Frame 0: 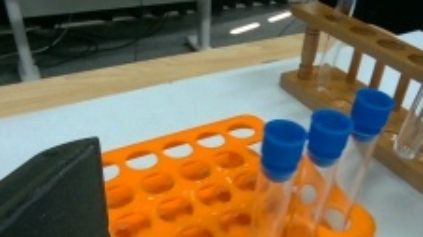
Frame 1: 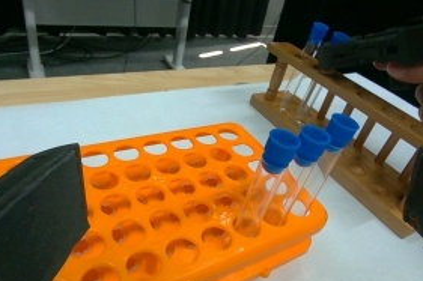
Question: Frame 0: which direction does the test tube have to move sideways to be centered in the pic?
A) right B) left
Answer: B)

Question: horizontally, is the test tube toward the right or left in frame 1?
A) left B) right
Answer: B)

